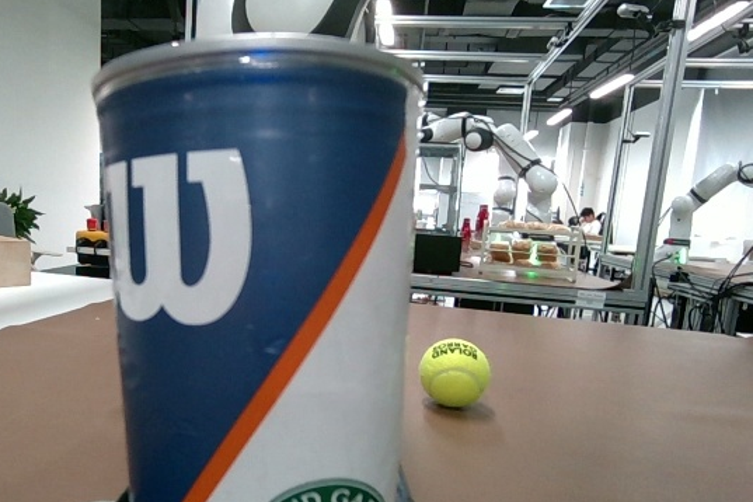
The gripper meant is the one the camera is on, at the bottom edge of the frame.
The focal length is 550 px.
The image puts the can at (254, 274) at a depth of 9.3 cm.
